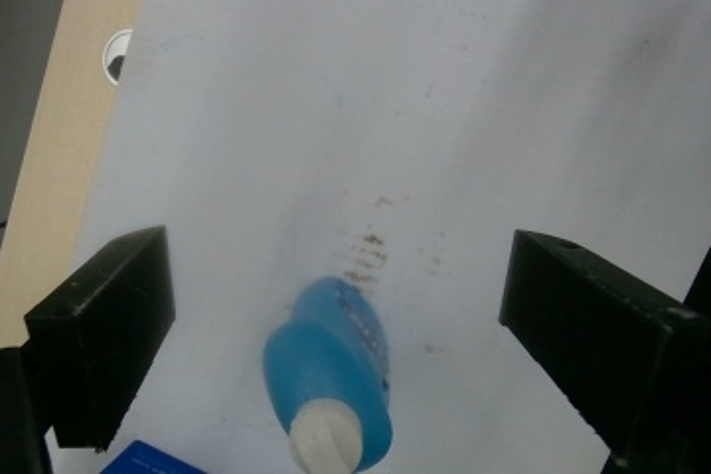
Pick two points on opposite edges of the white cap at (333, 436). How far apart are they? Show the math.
Actual size: about 3.0 cm
Edge pixels: (291, 436), (360, 436)
Size in pixels = 360 - 291 = 69 px
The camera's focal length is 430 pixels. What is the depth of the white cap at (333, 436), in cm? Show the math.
Depth = focal length * actual size / size in pixels = 430 * 3.0 / 69 = 18.7 cm
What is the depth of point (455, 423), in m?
0.362
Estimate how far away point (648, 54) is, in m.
0.320
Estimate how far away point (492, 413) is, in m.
0.357
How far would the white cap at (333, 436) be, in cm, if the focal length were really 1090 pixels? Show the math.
Depth = focal length * actual size / size in pixels = 1090 * 3.0 / 69 = 47.4 cm
